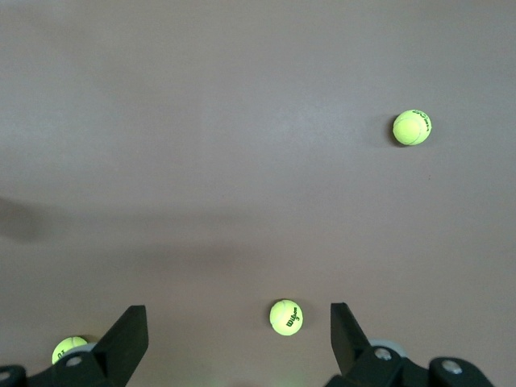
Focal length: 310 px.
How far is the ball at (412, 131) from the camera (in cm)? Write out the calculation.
Real span ≈ 6.6 cm
Edges: (412, 110), (412, 145)
Apparent span = 145 - 110 = 35 px
Distance from the camera = focal length · real span / apparent span = 310 · 6.6 / 35 = 58.5 cm
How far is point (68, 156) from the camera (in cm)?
63.9
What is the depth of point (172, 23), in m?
0.606
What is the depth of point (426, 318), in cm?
67.2
